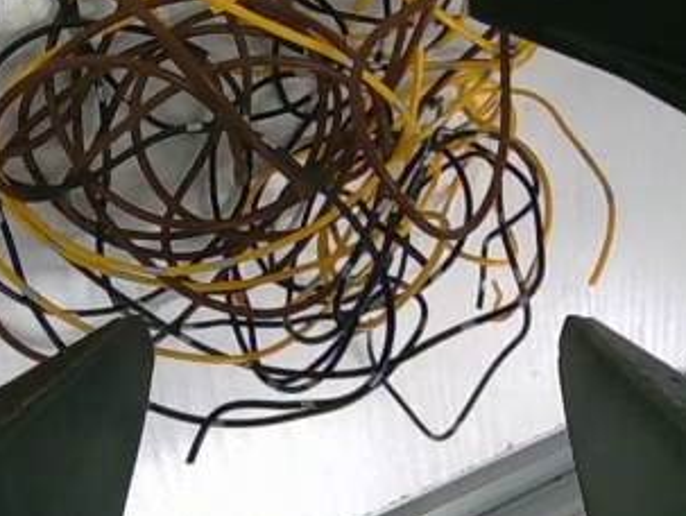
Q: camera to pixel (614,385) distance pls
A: Approximately 119 millimetres.
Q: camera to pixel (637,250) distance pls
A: Approximately 264 millimetres.
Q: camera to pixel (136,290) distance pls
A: Approximately 192 millimetres.
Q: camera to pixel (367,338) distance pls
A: Approximately 225 millimetres.
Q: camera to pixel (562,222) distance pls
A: Approximately 245 millimetres.
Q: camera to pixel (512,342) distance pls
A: Approximately 251 millimetres.
